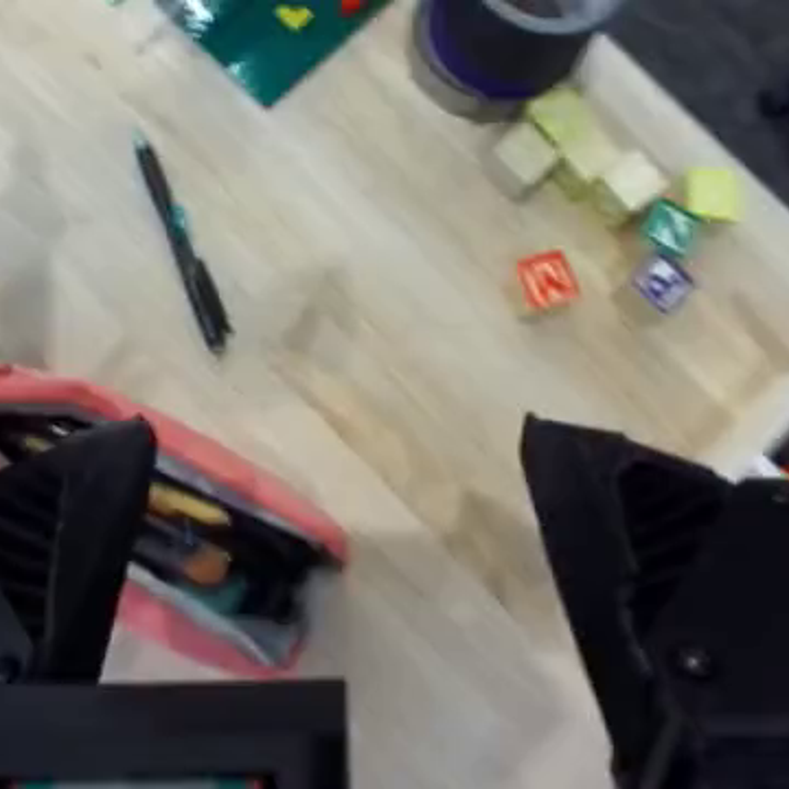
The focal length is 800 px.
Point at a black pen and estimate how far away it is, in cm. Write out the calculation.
Pixel: (180, 242)
Opposite edges: (144, 138), (223, 348)
Size in pixels = √((223 − 144)² + (348 − 138)²) = 224 px
Real size ≈ 13.5 cm
Depth = focal length × real size / size in pixels = 800 × 13.5 / 224 = 48.2 cm
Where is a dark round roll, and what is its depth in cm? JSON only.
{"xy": [502, 44], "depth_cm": 43.4}
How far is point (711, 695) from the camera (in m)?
0.104
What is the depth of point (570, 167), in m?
0.480
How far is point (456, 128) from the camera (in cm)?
50.7
